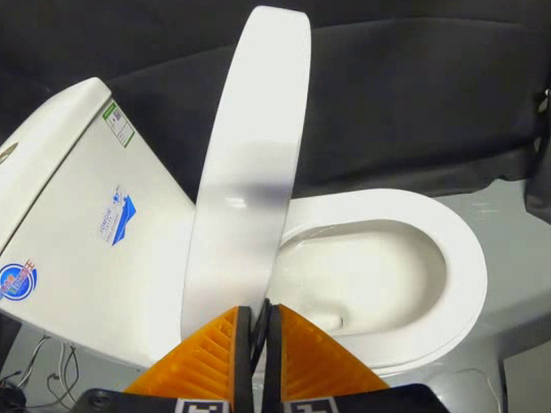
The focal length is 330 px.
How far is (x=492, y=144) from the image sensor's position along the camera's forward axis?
890 mm

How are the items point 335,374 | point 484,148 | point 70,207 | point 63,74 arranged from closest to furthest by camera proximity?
point 335,374 < point 70,207 < point 63,74 < point 484,148

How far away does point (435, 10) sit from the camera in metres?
0.553

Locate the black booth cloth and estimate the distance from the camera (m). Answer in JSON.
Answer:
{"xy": [412, 23], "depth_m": 0.585}

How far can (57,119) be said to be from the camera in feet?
1.083

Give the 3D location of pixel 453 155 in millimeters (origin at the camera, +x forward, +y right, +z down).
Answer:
(919, 552, -169)

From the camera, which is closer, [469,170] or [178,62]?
[178,62]

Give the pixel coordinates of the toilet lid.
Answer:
(249,156)

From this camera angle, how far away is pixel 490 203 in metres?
0.907

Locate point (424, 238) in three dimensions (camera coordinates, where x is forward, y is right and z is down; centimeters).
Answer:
(48.2, 23.2, 6.0)

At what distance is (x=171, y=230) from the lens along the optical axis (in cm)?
53.4

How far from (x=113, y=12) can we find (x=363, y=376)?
0.764 metres

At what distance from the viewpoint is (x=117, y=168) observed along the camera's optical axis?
0.431 m

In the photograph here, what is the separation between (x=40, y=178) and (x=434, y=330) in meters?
0.520

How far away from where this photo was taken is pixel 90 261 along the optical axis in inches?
13.90

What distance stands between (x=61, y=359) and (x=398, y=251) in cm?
108.7

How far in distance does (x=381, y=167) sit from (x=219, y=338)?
2.973 feet

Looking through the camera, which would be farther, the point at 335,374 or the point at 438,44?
the point at 438,44

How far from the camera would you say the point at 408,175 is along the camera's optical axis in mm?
977

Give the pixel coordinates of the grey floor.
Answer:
(546, 267)
